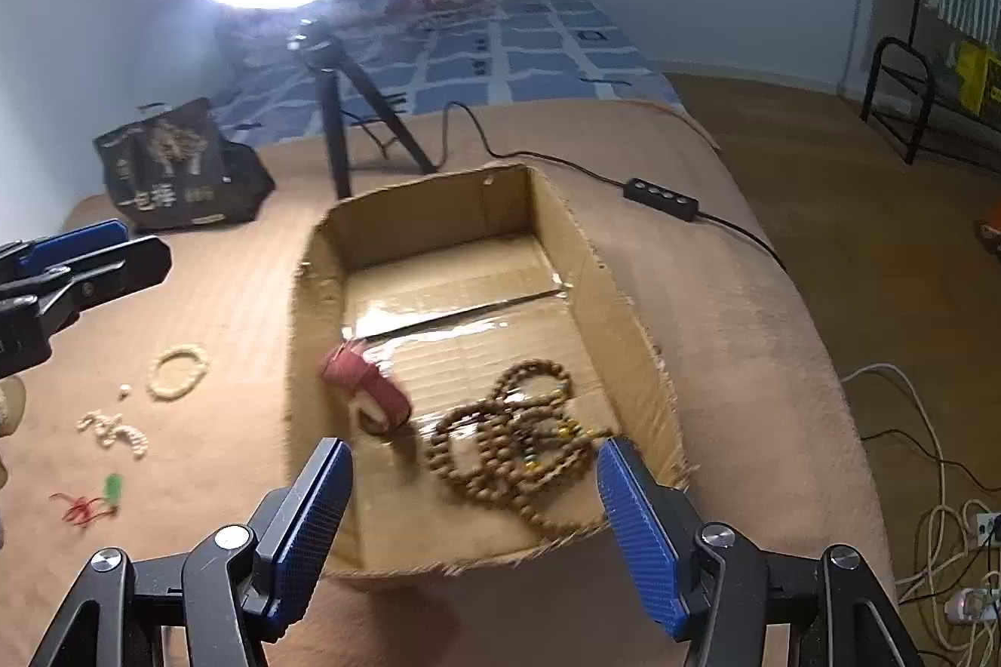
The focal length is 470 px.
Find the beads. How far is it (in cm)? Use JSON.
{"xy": [519, 441], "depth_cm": 23.4}
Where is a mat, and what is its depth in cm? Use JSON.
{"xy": [221, 290], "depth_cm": 38.2}
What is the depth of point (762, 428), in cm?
23.4
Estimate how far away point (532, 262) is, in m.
0.338
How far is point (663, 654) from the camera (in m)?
0.166
